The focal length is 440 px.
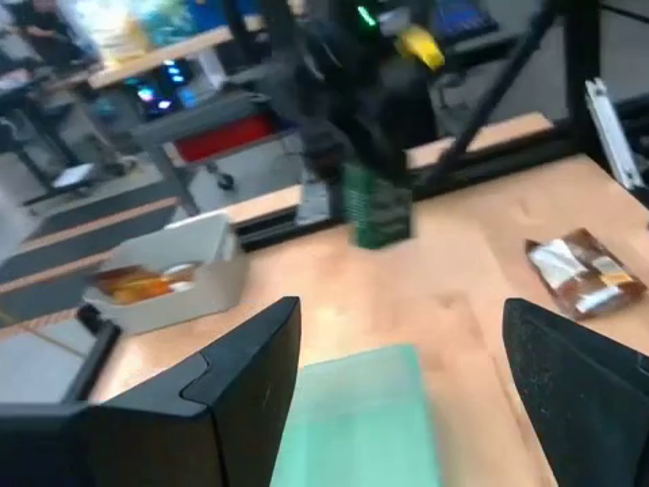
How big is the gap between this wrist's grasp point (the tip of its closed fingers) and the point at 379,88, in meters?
0.259

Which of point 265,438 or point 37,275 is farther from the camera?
point 37,275

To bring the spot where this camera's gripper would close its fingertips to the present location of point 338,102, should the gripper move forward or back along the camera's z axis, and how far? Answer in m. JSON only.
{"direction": "forward", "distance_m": 0.244}

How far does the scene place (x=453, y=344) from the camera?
43.7 centimetres

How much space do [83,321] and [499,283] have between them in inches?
23.78

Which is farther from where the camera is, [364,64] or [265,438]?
[364,64]

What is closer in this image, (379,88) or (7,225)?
(379,88)

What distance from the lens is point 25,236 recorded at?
365.7 centimetres

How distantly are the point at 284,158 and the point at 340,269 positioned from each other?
2585 millimetres

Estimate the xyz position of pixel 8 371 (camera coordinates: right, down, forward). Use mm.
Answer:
(-1519, 618, 2228)

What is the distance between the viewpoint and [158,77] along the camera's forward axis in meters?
2.422

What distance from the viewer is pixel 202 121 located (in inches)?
90.70

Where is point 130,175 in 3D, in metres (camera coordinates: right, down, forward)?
(-1.708, -0.604, 4.032)

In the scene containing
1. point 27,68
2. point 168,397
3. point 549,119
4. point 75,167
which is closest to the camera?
point 168,397

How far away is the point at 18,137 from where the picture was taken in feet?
12.223

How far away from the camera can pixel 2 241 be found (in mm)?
3735

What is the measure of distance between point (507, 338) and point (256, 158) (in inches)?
128.67

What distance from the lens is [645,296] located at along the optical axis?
0.397 m

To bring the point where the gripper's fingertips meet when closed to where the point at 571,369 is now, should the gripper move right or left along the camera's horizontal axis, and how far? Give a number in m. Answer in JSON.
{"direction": "right", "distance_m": 0.024}

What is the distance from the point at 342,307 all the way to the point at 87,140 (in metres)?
4.171

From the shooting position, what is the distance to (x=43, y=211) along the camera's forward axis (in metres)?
4.006

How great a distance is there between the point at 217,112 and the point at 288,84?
2.097m

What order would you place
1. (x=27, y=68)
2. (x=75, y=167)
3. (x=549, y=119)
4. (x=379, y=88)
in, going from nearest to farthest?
1. (x=379, y=88)
2. (x=549, y=119)
3. (x=27, y=68)
4. (x=75, y=167)

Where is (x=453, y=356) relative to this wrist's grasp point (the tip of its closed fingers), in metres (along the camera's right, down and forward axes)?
(0.109, 0.092, 0.317)

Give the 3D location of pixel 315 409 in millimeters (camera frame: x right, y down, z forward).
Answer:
(-8, 164, 435)

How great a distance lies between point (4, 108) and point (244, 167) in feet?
6.594

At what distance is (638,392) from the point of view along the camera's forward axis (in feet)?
0.191
